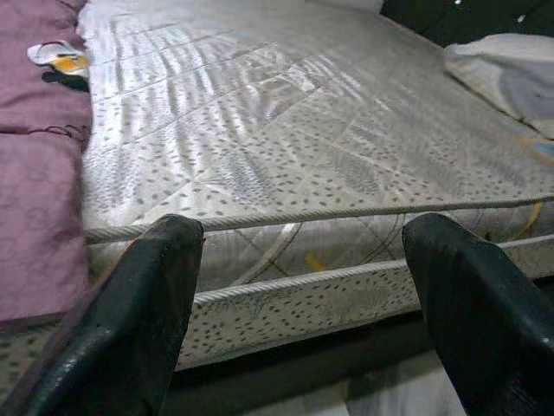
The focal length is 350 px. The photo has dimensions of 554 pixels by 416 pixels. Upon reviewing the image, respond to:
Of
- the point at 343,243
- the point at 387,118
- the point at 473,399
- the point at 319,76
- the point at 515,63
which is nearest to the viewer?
the point at 473,399

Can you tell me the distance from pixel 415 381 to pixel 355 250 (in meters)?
0.481

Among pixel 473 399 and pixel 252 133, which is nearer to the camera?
pixel 473 399

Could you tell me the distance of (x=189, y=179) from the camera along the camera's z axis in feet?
1.248

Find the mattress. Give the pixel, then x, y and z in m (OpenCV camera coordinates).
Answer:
(328,165), at (0.067, -0.052, 0.469)

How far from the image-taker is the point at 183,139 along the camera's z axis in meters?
0.438

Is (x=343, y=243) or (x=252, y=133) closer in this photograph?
(x=343, y=243)

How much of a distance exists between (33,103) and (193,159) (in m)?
0.176

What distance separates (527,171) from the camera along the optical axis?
614 millimetres

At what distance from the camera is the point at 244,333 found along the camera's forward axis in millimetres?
413

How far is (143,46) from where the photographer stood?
2.128ft

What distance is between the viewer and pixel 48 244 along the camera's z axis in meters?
0.256

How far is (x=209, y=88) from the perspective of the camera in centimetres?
56.9

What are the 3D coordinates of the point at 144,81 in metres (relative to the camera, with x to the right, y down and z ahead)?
(-0.206, -0.189, 0.539)

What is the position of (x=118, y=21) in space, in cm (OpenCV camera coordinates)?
(-33.1, -37.9, 72.8)

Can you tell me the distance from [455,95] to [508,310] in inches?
38.32

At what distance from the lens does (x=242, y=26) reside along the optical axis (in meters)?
0.915

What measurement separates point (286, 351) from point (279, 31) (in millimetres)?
828
